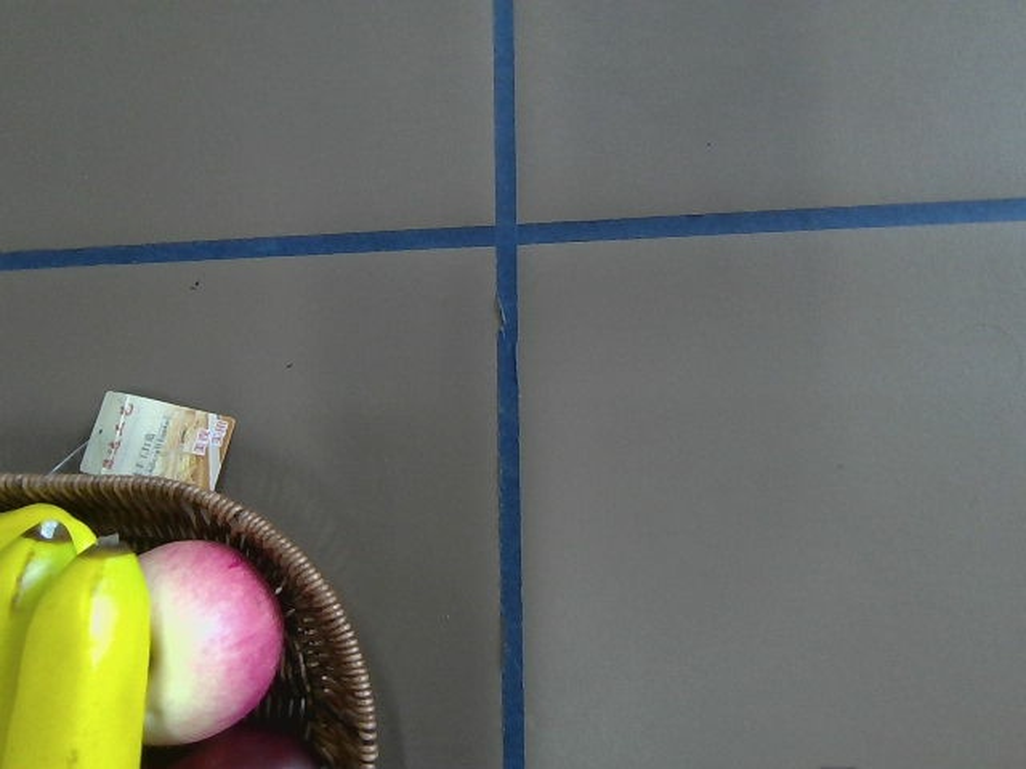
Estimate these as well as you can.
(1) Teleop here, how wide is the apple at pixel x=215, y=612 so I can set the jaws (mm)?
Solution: around 54 millimeters
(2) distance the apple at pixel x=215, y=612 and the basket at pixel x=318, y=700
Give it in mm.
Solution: around 82 millimeters
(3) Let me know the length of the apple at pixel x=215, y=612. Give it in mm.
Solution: around 78 millimeters
